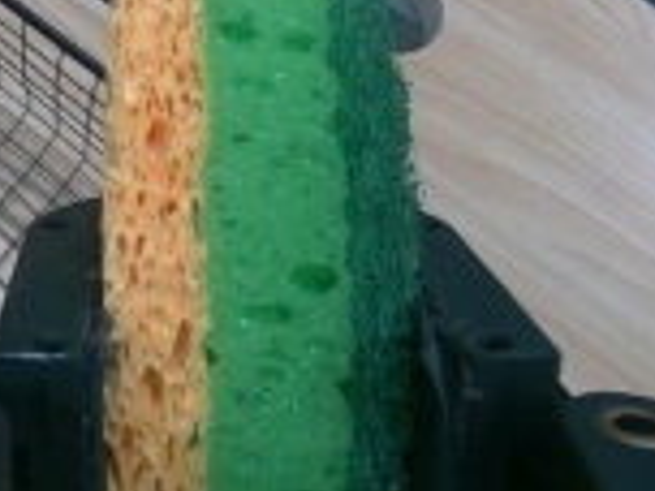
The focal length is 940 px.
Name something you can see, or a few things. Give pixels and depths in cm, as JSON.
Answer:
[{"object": "sponge", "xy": [260, 325], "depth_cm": 7.7}]

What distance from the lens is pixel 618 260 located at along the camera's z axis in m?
0.38

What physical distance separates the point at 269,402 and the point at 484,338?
0.060 ft

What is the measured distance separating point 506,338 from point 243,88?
0.099ft

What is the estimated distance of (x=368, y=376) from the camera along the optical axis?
79 millimetres

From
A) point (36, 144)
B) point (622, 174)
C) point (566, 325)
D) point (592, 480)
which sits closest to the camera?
point (592, 480)

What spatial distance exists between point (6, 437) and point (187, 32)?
0.128 ft

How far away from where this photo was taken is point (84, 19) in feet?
1.09

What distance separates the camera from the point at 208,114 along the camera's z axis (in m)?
0.08

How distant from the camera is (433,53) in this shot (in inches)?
15.13

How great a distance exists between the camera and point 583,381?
0.35 meters

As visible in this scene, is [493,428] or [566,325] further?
[566,325]

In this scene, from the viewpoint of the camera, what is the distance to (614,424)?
0.256 ft

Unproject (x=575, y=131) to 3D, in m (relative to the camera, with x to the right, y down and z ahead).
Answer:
(0.096, -0.046, 0.395)

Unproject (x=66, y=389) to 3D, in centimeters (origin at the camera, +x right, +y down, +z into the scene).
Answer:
(-2.1, 1.1, 7.2)

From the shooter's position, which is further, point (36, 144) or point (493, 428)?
point (36, 144)

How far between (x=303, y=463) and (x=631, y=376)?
0.31m

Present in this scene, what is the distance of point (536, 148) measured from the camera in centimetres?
38.5
